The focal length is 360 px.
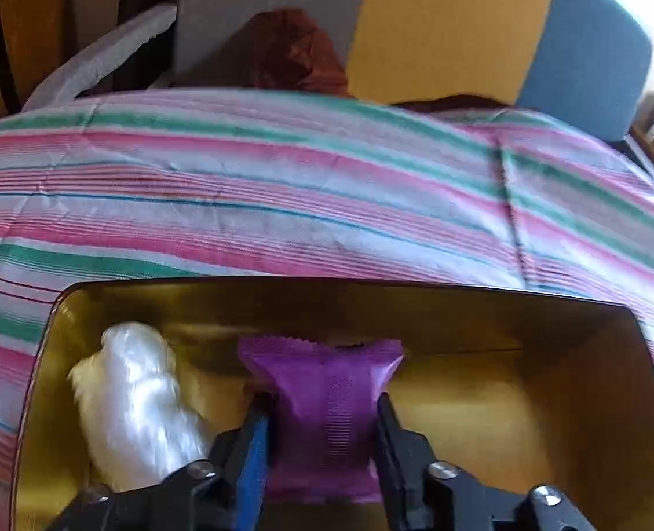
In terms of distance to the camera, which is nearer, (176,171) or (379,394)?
(379,394)

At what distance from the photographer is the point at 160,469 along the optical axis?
0.082m

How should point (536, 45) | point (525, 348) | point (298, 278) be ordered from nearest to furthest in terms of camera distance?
point (298, 278) < point (525, 348) < point (536, 45)

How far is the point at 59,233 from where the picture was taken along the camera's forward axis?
170mm

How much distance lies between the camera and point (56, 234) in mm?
170

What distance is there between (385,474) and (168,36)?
846 mm

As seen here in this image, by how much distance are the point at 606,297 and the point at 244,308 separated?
27.7 centimetres

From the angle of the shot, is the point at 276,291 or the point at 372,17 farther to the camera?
the point at 372,17

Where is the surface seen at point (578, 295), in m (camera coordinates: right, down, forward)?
(0.187, 0.016, 0.216)

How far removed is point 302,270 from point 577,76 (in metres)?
0.850

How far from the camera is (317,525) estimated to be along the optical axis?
11.2 centimetres

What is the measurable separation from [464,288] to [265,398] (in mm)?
82

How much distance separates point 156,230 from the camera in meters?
0.183

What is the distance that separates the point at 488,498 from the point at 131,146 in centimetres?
27.4

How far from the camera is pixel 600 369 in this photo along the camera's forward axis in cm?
15.7

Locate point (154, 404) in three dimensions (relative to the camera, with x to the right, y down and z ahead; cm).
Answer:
(-5.5, 4.3, 9.7)

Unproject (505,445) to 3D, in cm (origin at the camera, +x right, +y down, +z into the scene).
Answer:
(8.8, 8.5, 14.1)

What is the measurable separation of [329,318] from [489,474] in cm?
10.6

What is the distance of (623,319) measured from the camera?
0.144 meters

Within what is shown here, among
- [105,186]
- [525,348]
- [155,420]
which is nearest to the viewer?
[155,420]

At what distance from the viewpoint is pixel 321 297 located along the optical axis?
0.124 m

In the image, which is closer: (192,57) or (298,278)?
(298,278)

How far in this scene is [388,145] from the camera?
25.7cm
